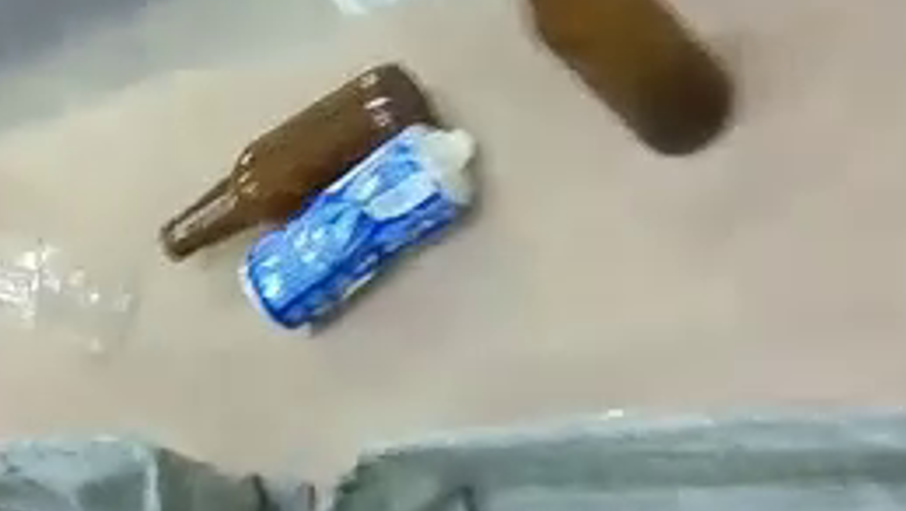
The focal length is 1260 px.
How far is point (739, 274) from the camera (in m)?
0.539
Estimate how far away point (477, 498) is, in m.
0.564
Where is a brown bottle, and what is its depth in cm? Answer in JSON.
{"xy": [603, 15], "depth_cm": 51.7}
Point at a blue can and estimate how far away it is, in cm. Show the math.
Location: (407, 190)
Endpoints: (256, 305), (472, 143)
Size in pixels = sqrt((472 - 256)^2 + (305 - 143)^2) = 270 px
Real size: about 14.5 cm
Distance = focal length * real size / size in pixels = 1260 * 14.5 / 270 = 67.7 cm
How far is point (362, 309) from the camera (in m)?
0.693
